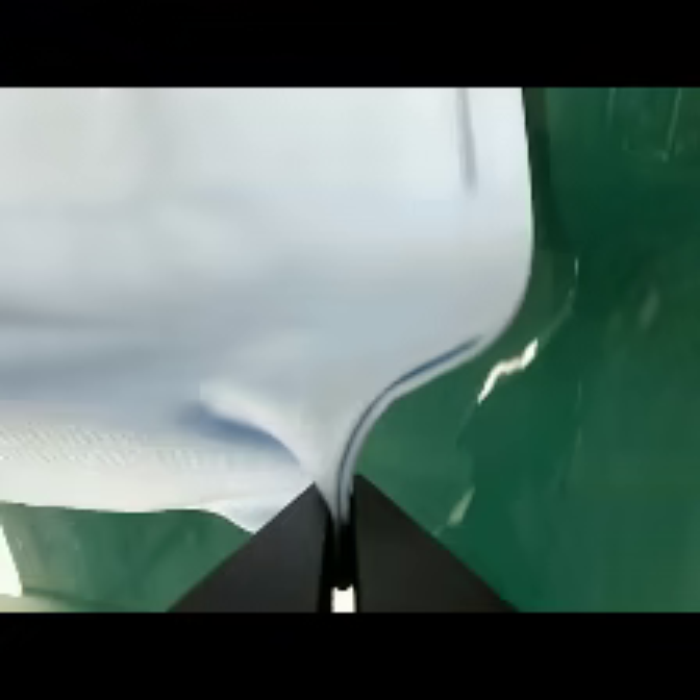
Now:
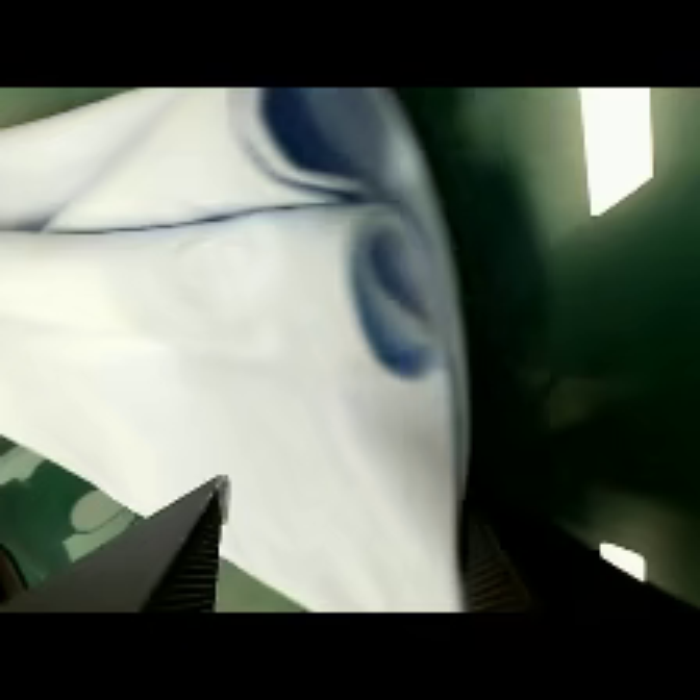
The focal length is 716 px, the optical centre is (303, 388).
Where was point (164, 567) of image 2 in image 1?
on the gripper
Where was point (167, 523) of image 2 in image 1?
on the gripper
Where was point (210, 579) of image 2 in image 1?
on the gripper
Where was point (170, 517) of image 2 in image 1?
on the gripper
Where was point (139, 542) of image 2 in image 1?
on the gripper
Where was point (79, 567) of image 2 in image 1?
on the gripper
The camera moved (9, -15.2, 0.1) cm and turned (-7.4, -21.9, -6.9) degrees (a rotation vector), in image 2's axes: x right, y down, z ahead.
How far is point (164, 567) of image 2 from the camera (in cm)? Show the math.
In image 1: it moves with the camera, so can't triangulate
Depth ≈ 12.3 cm
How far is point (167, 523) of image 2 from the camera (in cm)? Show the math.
In image 1: it moves with the camera, so can't triangulate
Depth ≈ 13.7 cm
